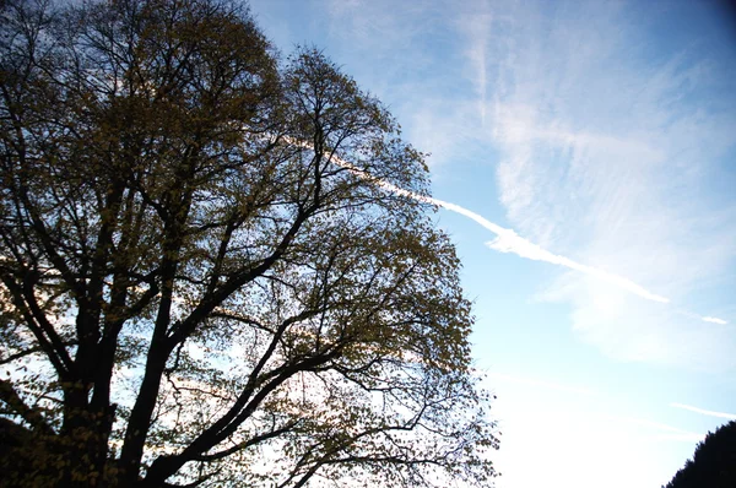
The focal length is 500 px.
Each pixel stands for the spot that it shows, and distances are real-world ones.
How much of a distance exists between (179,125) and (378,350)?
7.90 metres

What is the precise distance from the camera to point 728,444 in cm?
3653

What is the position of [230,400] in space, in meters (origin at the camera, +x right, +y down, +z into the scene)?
(-4.52, 5.12, 16.50)

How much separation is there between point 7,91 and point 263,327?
9578mm

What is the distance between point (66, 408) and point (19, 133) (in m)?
7.06

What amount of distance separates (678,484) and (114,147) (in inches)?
1799

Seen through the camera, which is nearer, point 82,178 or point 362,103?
point 82,178

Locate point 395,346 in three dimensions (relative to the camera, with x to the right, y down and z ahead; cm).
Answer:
(79, 292, 1438)

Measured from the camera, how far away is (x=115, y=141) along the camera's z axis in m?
12.4

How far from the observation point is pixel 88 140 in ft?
39.9

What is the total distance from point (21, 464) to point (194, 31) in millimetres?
11456

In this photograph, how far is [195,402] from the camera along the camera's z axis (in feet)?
55.4

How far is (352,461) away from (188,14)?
14.3 metres

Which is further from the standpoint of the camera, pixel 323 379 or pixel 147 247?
pixel 323 379

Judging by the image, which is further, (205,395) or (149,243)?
(205,395)

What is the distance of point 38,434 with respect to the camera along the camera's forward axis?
34.1ft

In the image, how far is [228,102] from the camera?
13.9 m

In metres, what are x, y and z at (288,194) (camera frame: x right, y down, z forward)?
(-2.33, -1.46, 14.84)

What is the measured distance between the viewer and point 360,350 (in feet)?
45.5

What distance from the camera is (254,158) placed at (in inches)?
557

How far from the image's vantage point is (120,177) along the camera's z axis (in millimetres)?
12312
